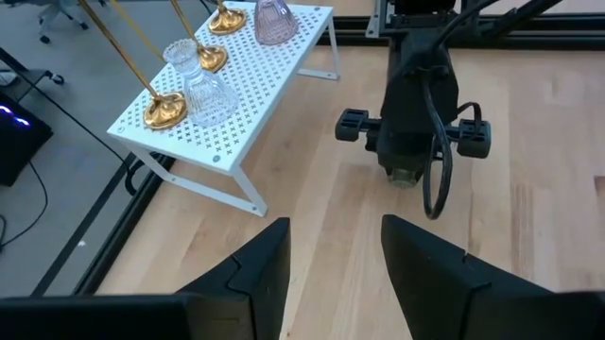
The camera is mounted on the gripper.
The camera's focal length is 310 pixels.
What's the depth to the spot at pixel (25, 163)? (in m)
1.958 m
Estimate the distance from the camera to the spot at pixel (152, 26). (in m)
2.578 m
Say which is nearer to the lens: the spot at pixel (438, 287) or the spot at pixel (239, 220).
The spot at pixel (438, 287)
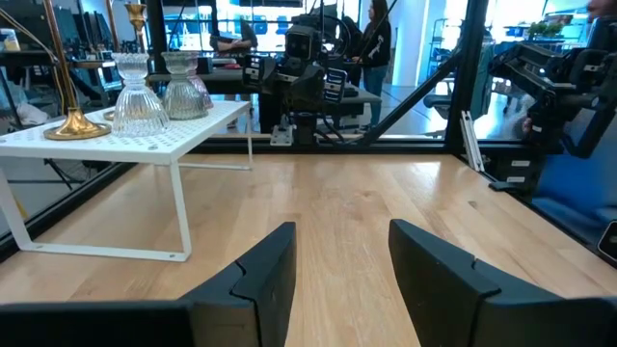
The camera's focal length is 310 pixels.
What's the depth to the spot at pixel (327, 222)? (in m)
0.455 m
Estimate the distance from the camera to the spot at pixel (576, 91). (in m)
0.676 m
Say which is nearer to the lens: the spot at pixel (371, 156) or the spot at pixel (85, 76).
The spot at pixel (371, 156)
